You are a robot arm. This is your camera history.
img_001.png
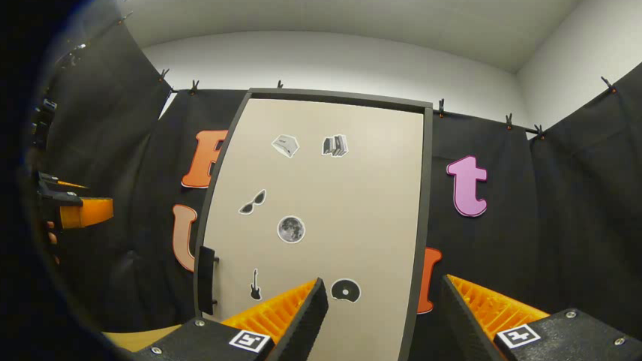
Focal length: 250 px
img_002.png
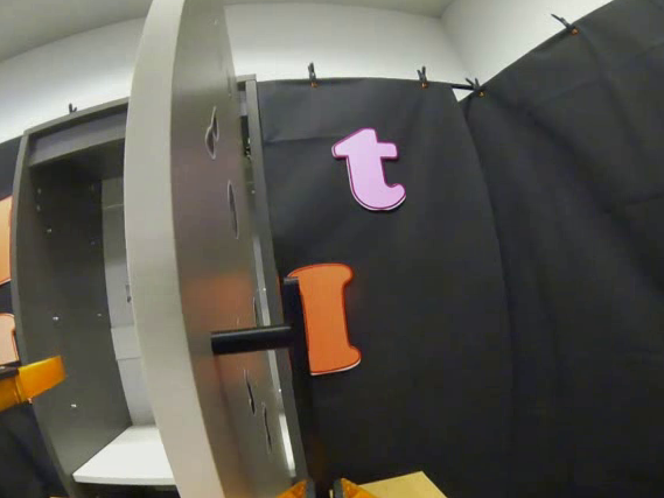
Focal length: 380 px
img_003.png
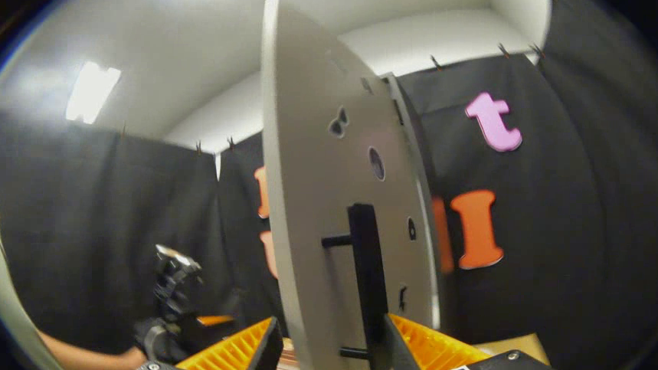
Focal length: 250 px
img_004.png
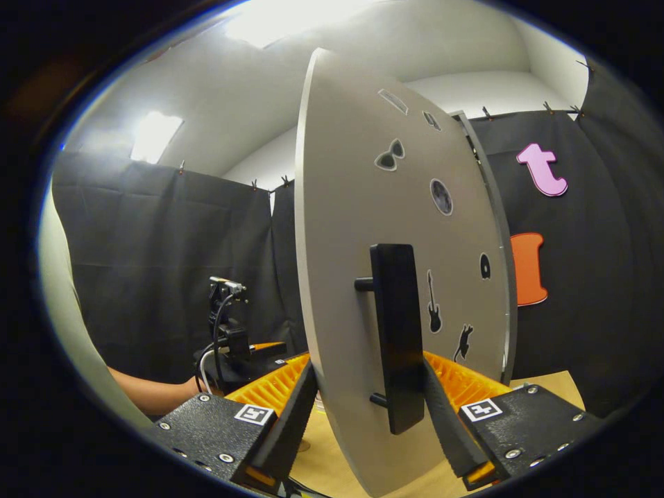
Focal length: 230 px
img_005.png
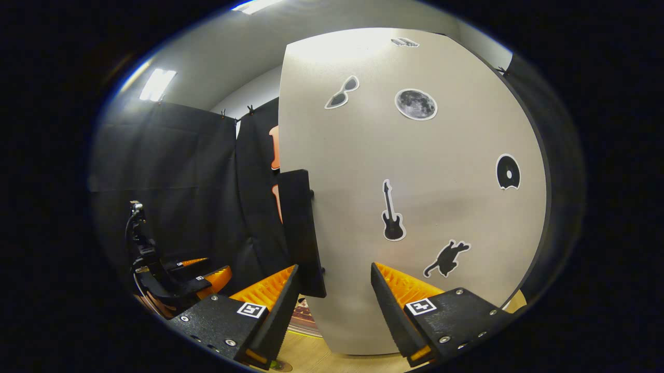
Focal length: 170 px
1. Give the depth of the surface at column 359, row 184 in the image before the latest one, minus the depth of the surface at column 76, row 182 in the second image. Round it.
-38 centimeters
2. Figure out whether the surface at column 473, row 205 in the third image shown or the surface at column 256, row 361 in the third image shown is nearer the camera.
the surface at column 256, row 361 in the third image shown
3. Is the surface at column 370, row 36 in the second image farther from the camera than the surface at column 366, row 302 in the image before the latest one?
yes
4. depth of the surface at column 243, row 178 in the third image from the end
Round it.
91 centimeters
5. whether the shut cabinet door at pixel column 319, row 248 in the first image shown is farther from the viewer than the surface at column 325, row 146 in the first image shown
no
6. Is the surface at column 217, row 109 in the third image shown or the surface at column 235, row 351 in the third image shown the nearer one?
the surface at column 235, row 351 in the third image shown
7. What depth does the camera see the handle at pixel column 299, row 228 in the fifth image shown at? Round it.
13 centimeters
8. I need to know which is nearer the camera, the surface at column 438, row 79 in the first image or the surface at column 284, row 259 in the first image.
the surface at column 284, row 259 in the first image
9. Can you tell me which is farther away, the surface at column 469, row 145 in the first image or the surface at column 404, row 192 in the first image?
the surface at column 469, row 145 in the first image
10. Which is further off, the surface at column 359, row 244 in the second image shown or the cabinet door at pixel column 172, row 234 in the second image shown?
the surface at column 359, row 244 in the second image shown
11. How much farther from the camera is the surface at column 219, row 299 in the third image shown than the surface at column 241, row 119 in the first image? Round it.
44 centimeters
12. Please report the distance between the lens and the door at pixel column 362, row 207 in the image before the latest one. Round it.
15 centimeters
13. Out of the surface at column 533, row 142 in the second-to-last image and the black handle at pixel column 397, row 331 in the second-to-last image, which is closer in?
the black handle at pixel column 397, row 331 in the second-to-last image
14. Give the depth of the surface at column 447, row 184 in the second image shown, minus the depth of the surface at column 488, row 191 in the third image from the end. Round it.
26 centimeters
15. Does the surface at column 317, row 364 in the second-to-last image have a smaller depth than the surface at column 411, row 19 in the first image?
yes
